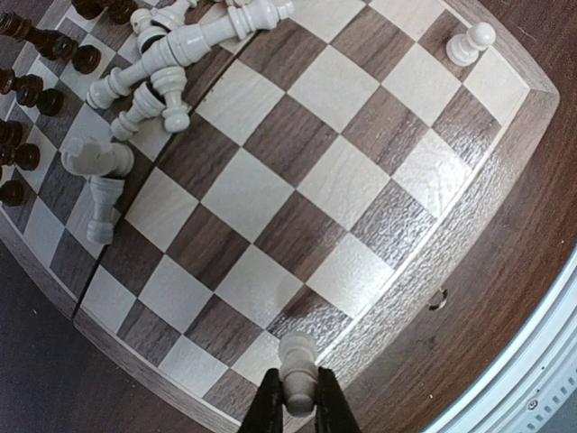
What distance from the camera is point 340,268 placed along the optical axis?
135 millimetres

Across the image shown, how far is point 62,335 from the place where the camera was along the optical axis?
0.17m

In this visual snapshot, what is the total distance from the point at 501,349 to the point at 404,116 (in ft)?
0.56

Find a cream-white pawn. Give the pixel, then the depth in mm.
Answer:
[297,354], 102 mm

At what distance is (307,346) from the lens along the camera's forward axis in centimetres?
11.0

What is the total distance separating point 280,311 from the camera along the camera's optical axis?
0.452 feet

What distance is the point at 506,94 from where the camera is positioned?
0.12 metres

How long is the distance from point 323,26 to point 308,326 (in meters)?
0.14

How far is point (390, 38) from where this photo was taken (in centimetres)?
11.8

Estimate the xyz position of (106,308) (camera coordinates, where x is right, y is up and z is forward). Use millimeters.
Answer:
(-103, -45, 139)

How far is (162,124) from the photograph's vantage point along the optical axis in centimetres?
12.5

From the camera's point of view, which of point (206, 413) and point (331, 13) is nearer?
point (331, 13)

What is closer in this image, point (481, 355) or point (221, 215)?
point (221, 215)

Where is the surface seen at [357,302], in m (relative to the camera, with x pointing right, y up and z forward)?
(0.028, -0.036, 0.137)

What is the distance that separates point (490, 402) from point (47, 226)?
324mm

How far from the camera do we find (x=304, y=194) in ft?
0.43

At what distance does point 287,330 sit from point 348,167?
3.17 inches
